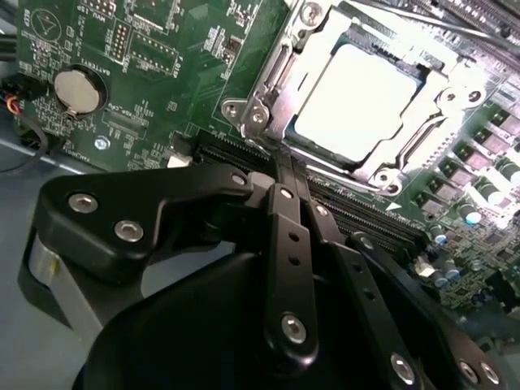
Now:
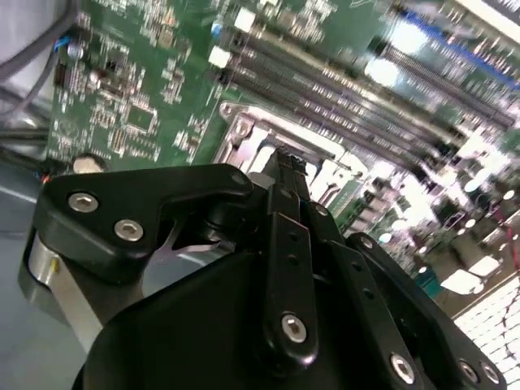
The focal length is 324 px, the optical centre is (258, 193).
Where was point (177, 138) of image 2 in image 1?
[209, 38]
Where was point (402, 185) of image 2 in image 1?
out of view
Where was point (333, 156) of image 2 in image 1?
[441, 66]
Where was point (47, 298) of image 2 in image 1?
on the gripper
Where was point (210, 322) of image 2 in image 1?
on the gripper
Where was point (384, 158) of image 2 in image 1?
[515, 70]
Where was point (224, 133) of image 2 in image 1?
[282, 26]
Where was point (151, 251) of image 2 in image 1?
on the gripper
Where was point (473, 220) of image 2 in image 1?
out of view
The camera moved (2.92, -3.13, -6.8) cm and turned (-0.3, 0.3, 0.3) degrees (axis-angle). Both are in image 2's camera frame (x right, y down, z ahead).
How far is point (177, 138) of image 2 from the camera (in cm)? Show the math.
Same point in image 1: (209, 38)
Lens distortion: small
Corrected for the turn = (209, 38) rotated by (0.3, -0.3, -0.3) degrees = (206, 36)
Shift in y = 36 − 138 = -102 px
Pixels from centre = 36 − 193 = -157 px
Depth = (focal length × move down − pixels from centre × move ahead) / shift = (324 × (-3.13) − (-157) × (-6.8)) / (-102) = (-1014.12 − 1067.6) / (-102) = -2081.72 / (-102) = 20.4 cm
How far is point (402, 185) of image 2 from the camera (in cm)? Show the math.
Same point in image 1: out of view, so can't triangulate
Depth ≈ 21.5 cm
